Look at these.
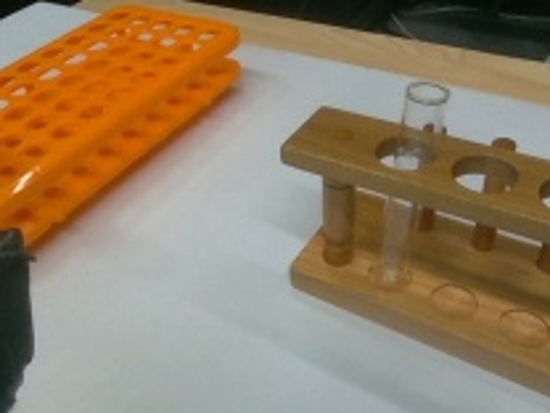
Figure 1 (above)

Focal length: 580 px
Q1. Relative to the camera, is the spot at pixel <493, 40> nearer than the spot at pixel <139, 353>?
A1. no

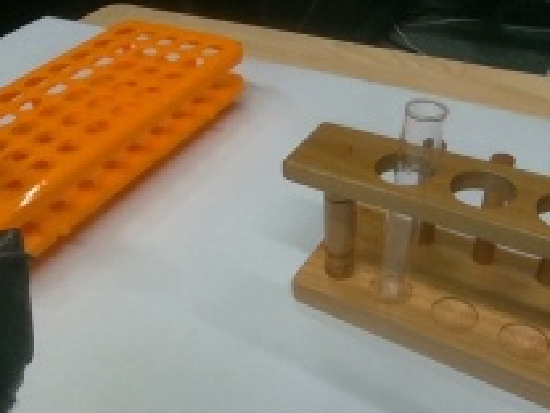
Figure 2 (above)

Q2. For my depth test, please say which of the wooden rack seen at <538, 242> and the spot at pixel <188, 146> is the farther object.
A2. the spot at pixel <188, 146>

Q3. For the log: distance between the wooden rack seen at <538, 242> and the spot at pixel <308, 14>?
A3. 1519 millimeters

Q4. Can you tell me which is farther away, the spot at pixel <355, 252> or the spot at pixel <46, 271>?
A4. the spot at pixel <46, 271>

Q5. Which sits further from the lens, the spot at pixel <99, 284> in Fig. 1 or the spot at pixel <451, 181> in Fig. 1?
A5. the spot at pixel <99, 284> in Fig. 1

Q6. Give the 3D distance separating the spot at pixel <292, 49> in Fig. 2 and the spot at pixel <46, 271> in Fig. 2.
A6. 335 millimeters

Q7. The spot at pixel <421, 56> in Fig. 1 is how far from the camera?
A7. 494 millimeters

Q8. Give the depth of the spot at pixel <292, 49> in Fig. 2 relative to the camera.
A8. 555 millimeters

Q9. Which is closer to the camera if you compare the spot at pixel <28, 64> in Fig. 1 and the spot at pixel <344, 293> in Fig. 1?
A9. the spot at pixel <344, 293> in Fig. 1

